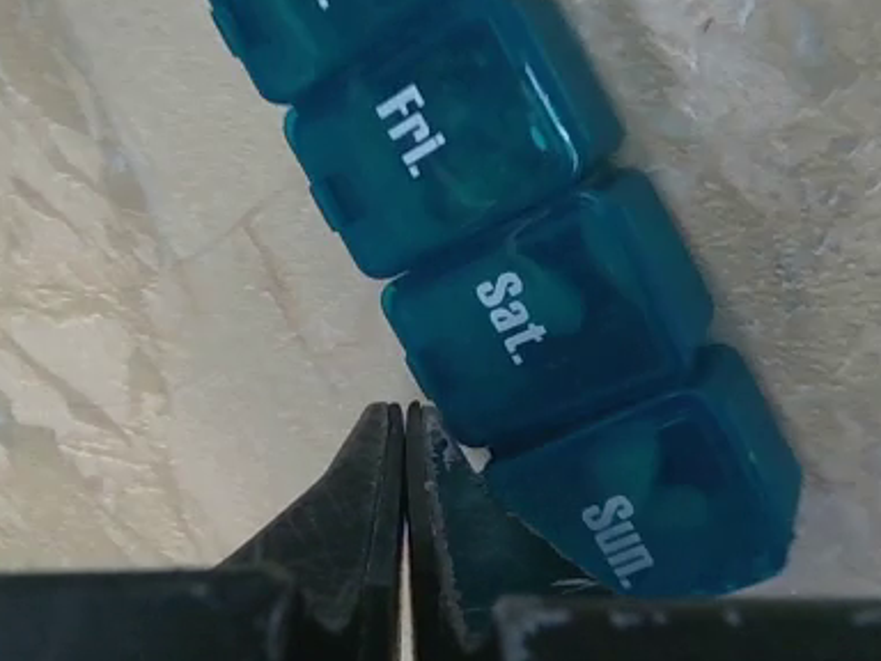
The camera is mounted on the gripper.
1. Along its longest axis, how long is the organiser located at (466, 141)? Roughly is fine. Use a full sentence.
The estimate for the length of the organiser located at (466, 141) is 4 centimetres.
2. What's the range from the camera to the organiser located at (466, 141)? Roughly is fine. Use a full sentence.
The camera is separated from the organiser located at (466, 141) by 12 centimetres.
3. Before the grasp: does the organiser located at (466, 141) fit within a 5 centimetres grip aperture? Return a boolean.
True
